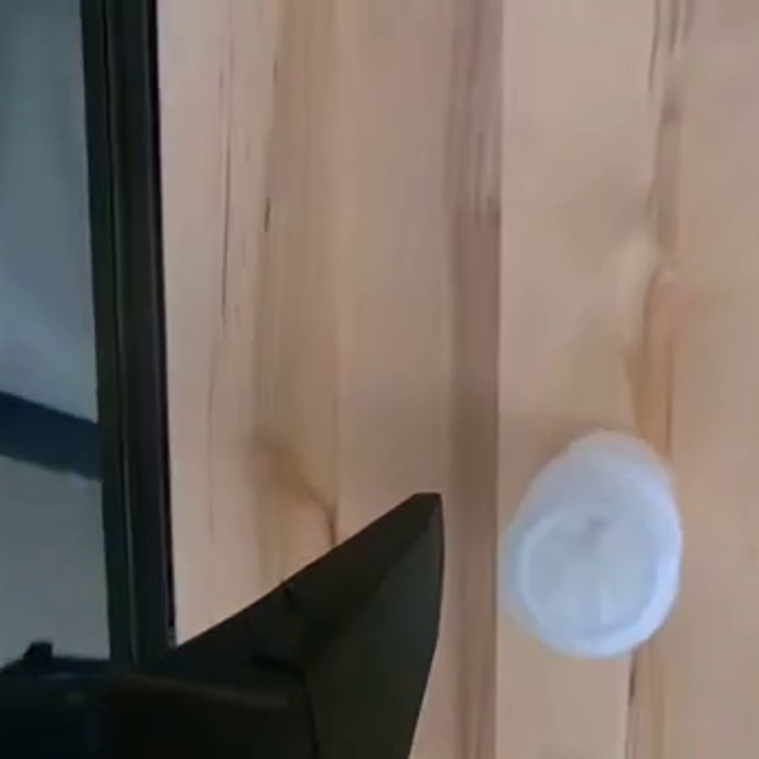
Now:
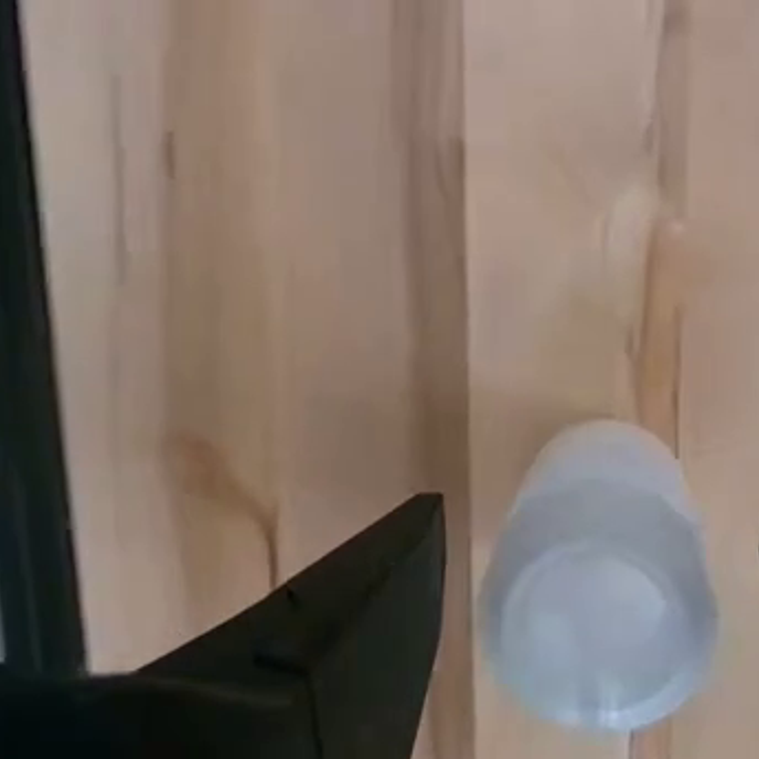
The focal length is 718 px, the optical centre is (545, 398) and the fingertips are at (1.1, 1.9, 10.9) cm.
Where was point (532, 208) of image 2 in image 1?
[554, 255]
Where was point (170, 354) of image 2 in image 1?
[259, 372]
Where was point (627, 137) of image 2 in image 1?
[632, 202]
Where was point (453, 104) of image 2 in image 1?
[493, 171]
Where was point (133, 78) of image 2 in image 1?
[242, 153]
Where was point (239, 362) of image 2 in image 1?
[313, 380]
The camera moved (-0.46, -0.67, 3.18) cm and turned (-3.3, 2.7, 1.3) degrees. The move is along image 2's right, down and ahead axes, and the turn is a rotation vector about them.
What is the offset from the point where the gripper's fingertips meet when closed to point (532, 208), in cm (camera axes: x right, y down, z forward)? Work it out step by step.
Same point in image 1: (554, 255)
Lens distortion: small
Without the rotation = (554, 255) rotated by (3.3, -2.7, -1.3) degrees = (516, 212)
Shift in x = 516 - 532 = -16 px
Pixels from centre = 516 - 545 = -29 px
Depth = (focal length · move right - pixels from centre · move ahead) / shift = (718 · (-0.46) - (-29) · 3.18) / (-16) = (-330.28 - (-92.22)) / (-16) = -238.06 / (-16) = 14.9 cm
Right of the camera = (x - centre x) · depth / focal length = (532 - 545) · 14.9 / 718 = -0.3 cm
Down from the camera = (y - centre y) · depth / focal length = (208 - 398) · 14.9 / 718 = -3.9 cm
Offset = (right, down, depth) - fingertips = (-0.3, -3.9, 14.9) - (1.1, 1.9, 10.9) = (-1.4, -5.8, 4.0) cm
If I closed now, would that point be between the fingertips? no
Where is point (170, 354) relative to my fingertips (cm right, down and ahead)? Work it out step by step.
Same point in image 1: (259, 372)
Lens distortion: small
Without the rotation = (259, 372) rotated by (3.3, -2.7, -1.3) degrees = (217, 337)
Shift in x = 217 - 170 = 47 px
Pixels from centre = 217 - 545 = -328 px
Depth = (focal length · move right - pixels from centre · move ahead) / shift = (718 · (-0.46) - (-328) · 3.18) / 47 = (-330.28 - (-1043.04)) / 47 = 712.76 / 47 = 15.2 cm
Right of the camera = (x - centre x) · depth / focal length = (170 - 545) · 15.2 / 718 = -7.9 cm
Down from the camera = (y - centre y) · depth / focal length = (354 - 398) · 15.2 / 718 = -0.9 cm
Offset = (right, down, depth) - fingertips = (-7.9, -0.9, 15.2) - (1.1, 1.9, 10.9) = (-9.0, -2.8, 4.3) cm
If I closed now, would that point be between the fingertips? no
